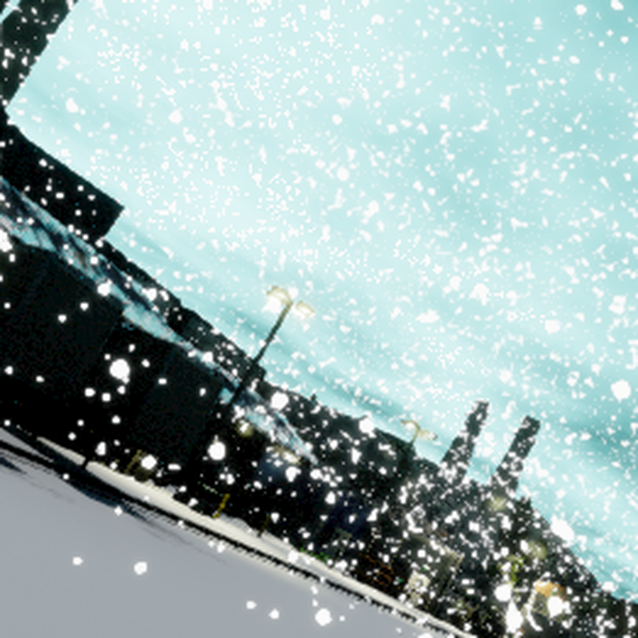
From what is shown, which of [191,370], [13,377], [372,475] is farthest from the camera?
[372,475]

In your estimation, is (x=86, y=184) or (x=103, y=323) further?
(x=86, y=184)

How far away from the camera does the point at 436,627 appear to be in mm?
46733

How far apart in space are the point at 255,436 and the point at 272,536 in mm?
11015

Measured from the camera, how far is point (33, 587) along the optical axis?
9.41m

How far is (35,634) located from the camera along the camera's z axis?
780cm

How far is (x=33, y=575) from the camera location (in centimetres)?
999

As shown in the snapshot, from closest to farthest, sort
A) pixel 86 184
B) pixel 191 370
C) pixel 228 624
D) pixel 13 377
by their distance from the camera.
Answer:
1. pixel 228 624
2. pixel 13 377
3. pixel 191 370
4. pixel 86 184

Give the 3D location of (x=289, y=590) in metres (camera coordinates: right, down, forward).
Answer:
(-0.84, 8.59, 24.75)

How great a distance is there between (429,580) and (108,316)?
46.8 metres

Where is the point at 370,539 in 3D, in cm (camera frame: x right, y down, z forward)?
(428, 1754, 6181)

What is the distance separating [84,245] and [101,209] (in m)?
2.40

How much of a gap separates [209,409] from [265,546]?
13.4 m

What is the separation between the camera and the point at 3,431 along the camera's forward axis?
2303cm

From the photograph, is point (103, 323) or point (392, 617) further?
point (392, 617)

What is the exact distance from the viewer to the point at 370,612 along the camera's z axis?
33625 millimetres

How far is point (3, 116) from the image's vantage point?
32.7 meters

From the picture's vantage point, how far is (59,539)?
13247 millimetres

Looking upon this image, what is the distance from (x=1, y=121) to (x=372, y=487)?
40374mm

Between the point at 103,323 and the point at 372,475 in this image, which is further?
the point at 372,475

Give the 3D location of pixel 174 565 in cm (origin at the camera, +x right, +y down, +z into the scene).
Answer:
(-303, 532, 1703)

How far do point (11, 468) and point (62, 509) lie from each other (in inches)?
110

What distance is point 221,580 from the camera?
61.1ft
